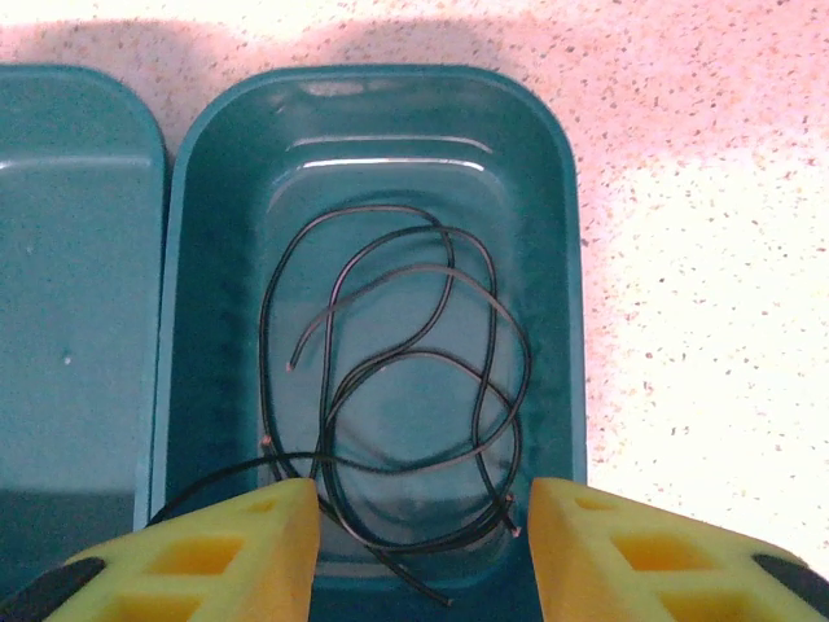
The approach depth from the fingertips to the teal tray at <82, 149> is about 21 centimetres.
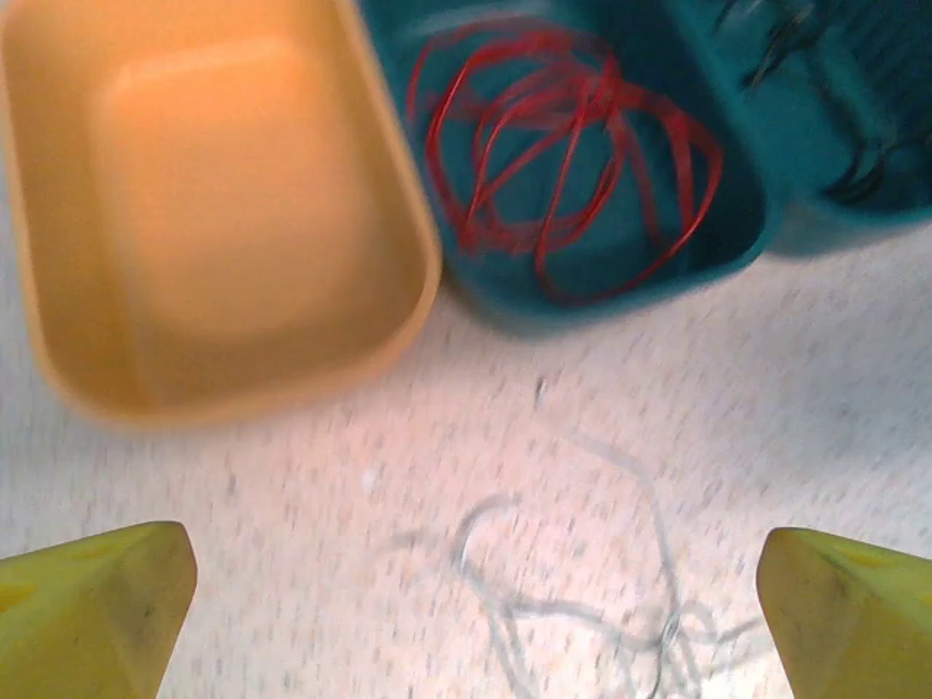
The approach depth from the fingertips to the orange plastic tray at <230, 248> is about 22 centimetres.
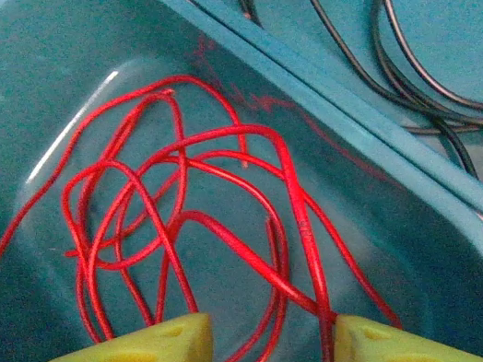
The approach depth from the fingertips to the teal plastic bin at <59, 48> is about 13 centimetres.
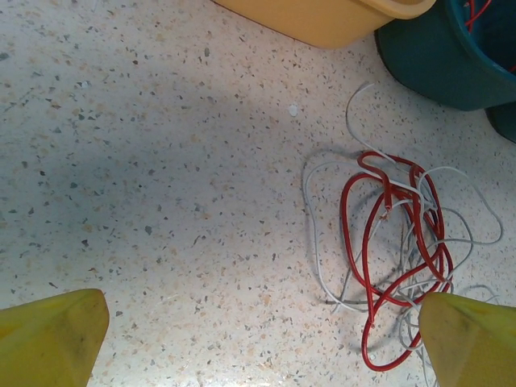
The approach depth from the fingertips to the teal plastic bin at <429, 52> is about 17 centimetres.
